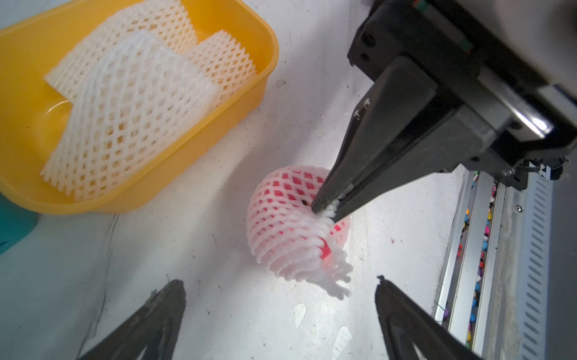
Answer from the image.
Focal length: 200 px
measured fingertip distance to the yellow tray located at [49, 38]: 0.276 meters
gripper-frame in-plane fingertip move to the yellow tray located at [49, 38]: left: 0.206 meters; up: 0.110 meters
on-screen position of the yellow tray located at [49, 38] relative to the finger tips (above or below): above
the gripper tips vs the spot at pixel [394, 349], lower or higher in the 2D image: higher
